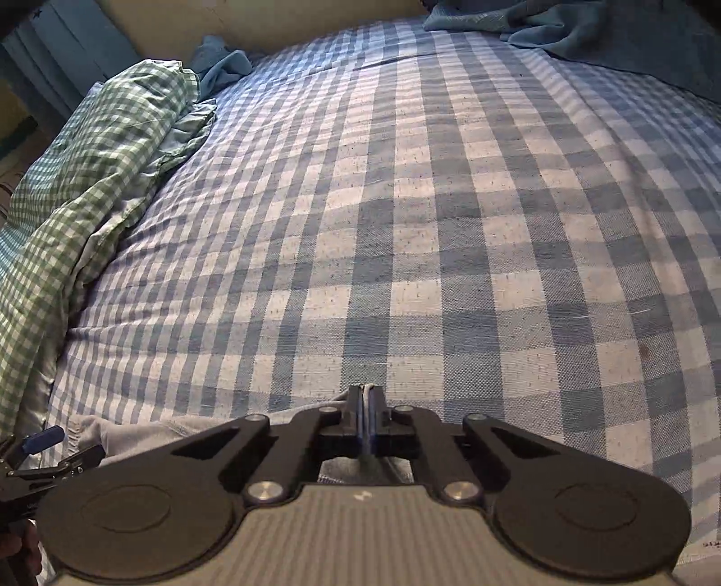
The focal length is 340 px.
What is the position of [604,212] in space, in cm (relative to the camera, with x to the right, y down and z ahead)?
(18.5, -7.8, 20.0)

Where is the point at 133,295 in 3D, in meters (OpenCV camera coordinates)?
(-0.263, -0.021, 0.314)

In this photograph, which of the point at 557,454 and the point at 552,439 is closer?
the point at 557,454

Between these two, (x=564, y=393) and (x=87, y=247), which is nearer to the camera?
(x=564, y=393)

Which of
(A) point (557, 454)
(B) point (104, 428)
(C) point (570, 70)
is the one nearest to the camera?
(A) point (557, 454)

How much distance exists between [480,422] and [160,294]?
325mm

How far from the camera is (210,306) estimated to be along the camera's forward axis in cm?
26.3

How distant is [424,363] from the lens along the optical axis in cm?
18.9

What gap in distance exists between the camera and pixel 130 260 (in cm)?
35.1

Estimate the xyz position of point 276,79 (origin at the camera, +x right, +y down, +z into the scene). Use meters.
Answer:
(-0.177, -0.468, 0.531)

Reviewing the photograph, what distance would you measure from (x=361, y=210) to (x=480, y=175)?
4.08 inches

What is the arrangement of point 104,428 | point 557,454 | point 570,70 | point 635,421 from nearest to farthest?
point 557,454
point 635,421
point 104,428
point 570,70

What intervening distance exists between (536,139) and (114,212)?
20.74 inches

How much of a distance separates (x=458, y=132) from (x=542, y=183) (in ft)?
0.35

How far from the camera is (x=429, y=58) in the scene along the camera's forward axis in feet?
1.33

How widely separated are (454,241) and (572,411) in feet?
0.45

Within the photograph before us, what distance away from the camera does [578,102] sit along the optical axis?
258 mm

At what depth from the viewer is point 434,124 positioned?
0.30 meters

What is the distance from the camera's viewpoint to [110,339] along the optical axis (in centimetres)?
29.4

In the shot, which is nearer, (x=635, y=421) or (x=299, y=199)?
(x=635, y=421)

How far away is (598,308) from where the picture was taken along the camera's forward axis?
17.1 cm

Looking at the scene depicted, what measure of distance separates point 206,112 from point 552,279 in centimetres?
60.4

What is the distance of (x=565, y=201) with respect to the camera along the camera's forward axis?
214 millimetres
